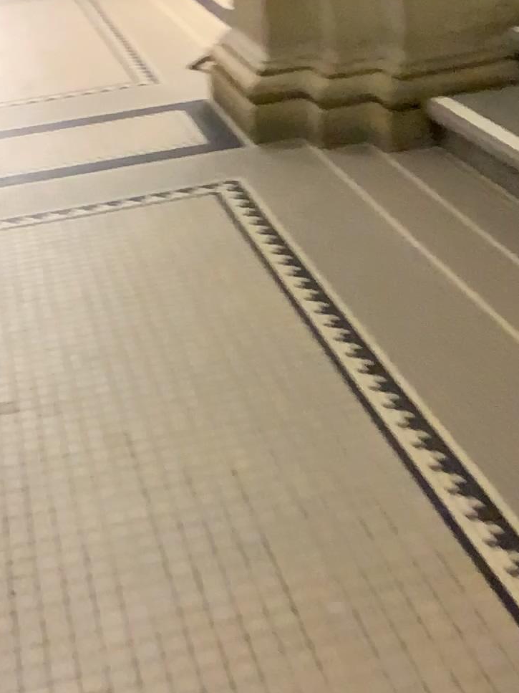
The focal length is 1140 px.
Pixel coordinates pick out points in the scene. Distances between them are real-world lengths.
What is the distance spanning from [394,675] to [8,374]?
127 cm

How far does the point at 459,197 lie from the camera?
3398 millimetres

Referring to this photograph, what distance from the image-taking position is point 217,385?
8.16ft

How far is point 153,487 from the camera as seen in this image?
2.15m

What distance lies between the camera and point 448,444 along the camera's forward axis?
86.8 inches

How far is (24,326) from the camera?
111 inches

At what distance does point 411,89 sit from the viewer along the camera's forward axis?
3.80 metres

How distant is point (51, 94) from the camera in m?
4.84

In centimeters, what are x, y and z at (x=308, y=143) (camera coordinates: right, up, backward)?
(17, 70, -391)

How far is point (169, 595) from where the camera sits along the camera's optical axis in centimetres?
187

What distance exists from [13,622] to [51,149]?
105 inches

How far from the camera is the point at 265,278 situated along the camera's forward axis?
9.78 ft

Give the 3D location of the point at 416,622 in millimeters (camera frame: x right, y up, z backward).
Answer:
(238, -421, -1785)

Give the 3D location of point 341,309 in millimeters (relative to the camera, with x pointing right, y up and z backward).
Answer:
(196, 88, -2774)
